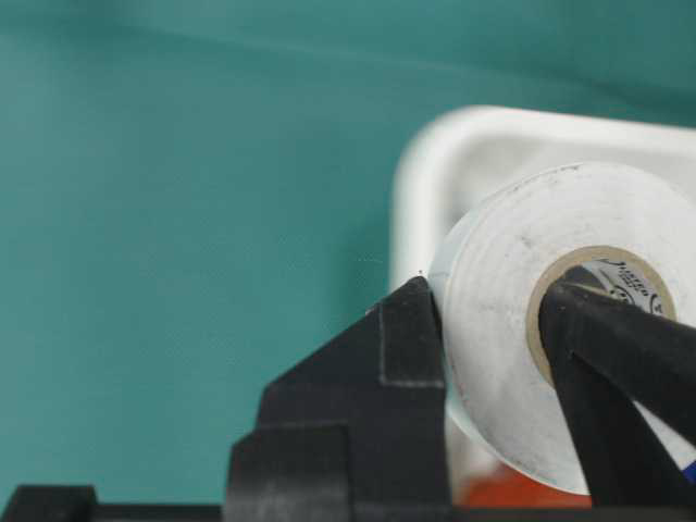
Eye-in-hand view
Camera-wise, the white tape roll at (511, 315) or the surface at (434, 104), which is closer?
The white tape roll at (511, 315).
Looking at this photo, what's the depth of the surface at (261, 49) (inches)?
10.1 inches.
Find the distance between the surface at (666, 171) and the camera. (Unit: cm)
26.1 centimetres.
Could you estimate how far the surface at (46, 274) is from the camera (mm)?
225 millimetres.
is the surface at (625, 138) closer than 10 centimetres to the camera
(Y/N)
N.
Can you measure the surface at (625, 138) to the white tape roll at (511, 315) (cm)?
13.0 centimetres.
